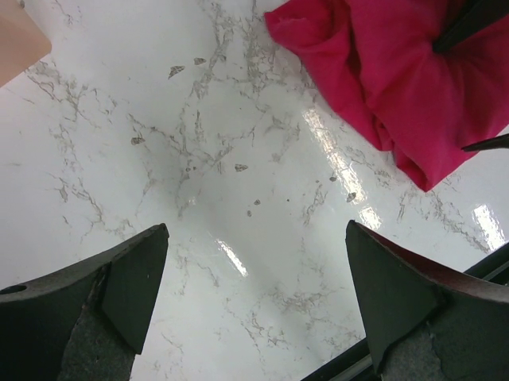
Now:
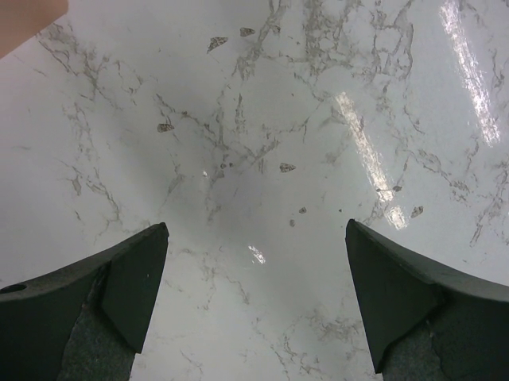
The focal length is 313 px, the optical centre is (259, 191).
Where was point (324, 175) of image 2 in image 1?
[272, 171]
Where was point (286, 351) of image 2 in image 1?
[255, 326]
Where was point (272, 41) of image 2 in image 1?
[220, 67]
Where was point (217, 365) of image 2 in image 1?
[195, 344]
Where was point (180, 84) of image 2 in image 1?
[148, 105]
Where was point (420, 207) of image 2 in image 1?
[353, 193]
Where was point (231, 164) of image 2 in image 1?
[194, 168]
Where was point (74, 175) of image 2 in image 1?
[61, 185]
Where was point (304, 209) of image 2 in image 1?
[258, 201]
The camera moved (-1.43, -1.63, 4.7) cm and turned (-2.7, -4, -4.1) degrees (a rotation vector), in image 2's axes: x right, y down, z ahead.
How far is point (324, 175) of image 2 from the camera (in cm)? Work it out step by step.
Same point in image 1: (272, 171)
Lens distortion: small
Corrected for the turn = (272, 171) rotated by (2.7, 4, 4.1) degrees = (296, 158)
Disparity in x = 296 - 324 = -28 px
Pixels from centre = 296 - 259 = 37 px
Depth = (focal length * move right - pixels from centre * move ahead) / disparity = (313 * (-1.43) - 37 * 4.7) / (-28) = (-447.59 - 173.9) / (-28) = -621.49 / (-28) = 22.2 cm
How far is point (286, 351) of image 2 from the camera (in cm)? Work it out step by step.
Same point in image 1: (255, 326)
Lens distortion: small
Corrected for the turn = (255, 326) rotated by (2.7, 4, 4.1) degrees = (268, 309)
Disparity in y = 309 - 351 = -42 px
Pixels from centre = 309 - 191 = 118 px
Depth = (focal length * move down - pixels from centre * move ahead) / disparity = (313 * (-1.63) - 118 * 4.7) / (-42) = (-510.19 - 554.6) / (-42) = -1064.79 / (-42) = 25.4 cm
